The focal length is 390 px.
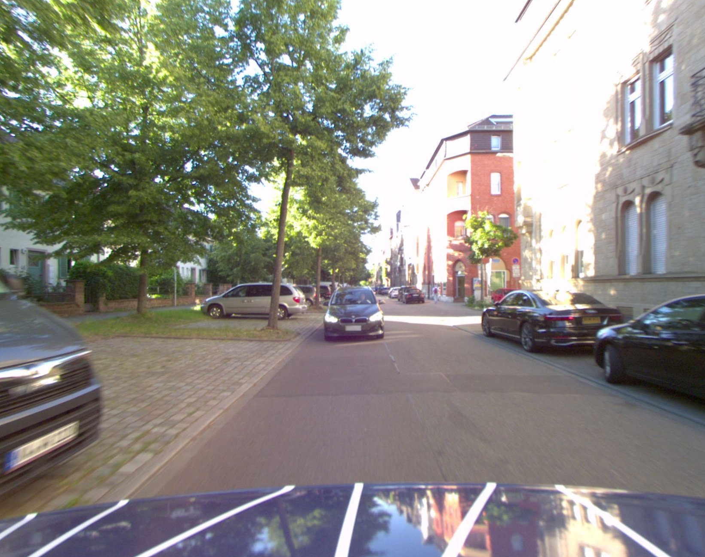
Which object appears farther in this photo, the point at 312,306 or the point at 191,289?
the point at 191,289

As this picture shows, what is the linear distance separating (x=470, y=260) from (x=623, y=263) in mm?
22964

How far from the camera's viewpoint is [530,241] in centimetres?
1784

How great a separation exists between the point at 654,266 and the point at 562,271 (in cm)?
516

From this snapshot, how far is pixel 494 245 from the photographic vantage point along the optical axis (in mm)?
27452

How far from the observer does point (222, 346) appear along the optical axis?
1090cm

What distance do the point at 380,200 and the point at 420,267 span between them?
29.9 metres

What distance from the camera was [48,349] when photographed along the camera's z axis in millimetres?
3024

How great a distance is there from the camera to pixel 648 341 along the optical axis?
5.25m

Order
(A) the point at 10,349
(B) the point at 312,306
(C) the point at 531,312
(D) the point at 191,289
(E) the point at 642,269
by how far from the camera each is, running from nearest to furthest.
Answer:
1. (A) the point at 10,349
2. (C) the point at 531,312
3. (E) the point at 642,269
4. (B) the point at 312,306
5. (D) the point at 191,289

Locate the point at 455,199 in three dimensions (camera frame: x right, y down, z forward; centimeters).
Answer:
(931, -700, 3504)

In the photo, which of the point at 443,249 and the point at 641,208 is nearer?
the point at 641,208

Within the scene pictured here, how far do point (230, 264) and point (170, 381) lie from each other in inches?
829

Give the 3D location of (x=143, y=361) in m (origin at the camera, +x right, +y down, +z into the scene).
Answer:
(-4.61, 1.83, 8.70)

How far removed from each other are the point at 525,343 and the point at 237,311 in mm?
13150

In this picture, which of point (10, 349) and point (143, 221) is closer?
point (10, 349)

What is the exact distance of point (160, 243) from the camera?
44.3 feet

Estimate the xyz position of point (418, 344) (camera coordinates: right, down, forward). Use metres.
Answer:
(1.93, 1.90, 11.20)

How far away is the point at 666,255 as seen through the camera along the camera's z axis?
9.70m

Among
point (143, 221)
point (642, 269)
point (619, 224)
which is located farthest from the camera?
point (143, 221)

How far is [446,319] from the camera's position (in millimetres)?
19823

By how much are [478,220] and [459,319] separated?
11663mm

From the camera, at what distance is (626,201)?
10870mm
